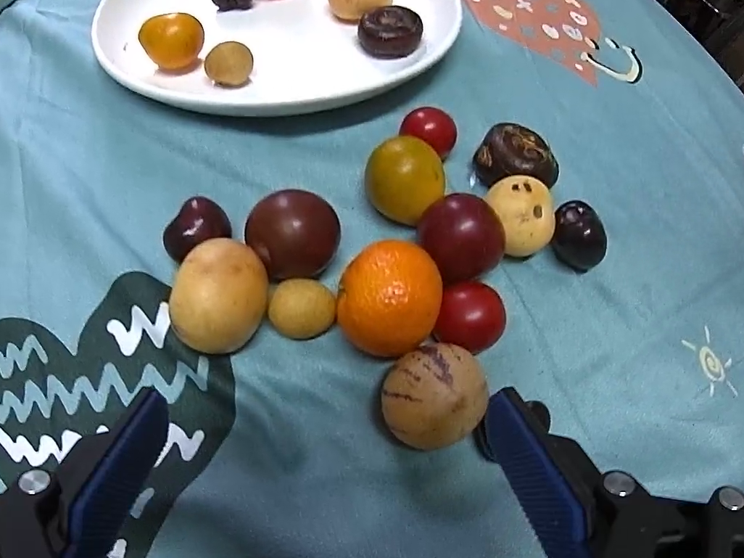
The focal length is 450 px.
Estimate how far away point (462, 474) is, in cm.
16.6
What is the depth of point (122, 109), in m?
0.241
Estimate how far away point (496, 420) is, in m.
0.105
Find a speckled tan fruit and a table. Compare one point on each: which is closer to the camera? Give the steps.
Speckled tan fruit: at (435, 397), depth ≈ 14.8 cm
Table: at (651, 157), depth ≈ 25.2 cm
Compare the depths: 14.8 < 25.2
Closer: speckled tan fruit
